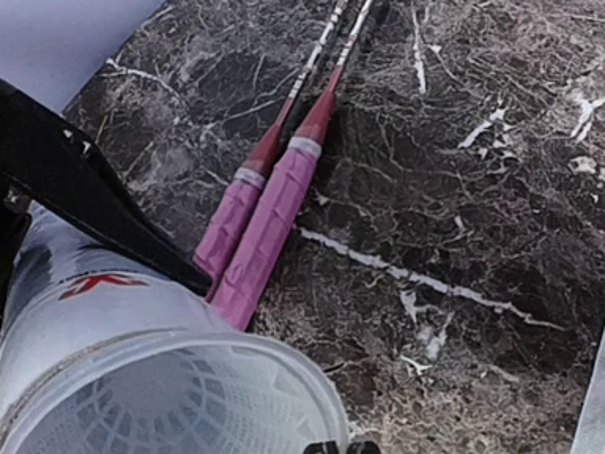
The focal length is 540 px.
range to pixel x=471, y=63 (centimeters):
35.0
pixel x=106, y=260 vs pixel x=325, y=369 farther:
pixel x=325, y=369
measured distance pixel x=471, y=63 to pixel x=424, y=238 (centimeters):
13.4
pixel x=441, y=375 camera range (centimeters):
27.5
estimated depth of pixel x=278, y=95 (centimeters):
41.9
